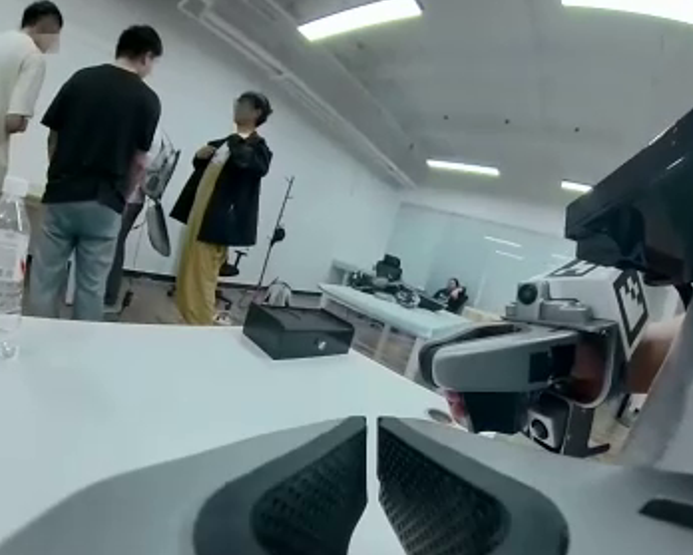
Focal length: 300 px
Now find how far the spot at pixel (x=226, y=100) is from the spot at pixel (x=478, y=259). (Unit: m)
Approximately 4.76 metres.
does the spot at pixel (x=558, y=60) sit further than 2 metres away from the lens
Yes.
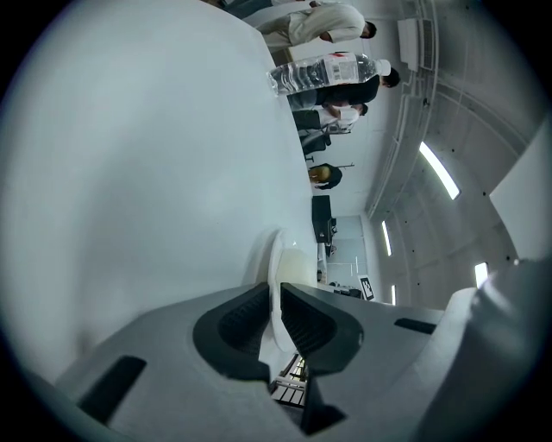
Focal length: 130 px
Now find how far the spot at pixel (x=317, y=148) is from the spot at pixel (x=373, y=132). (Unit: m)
Approximately 1.60 metres.
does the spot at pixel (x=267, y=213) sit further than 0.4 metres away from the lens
No.
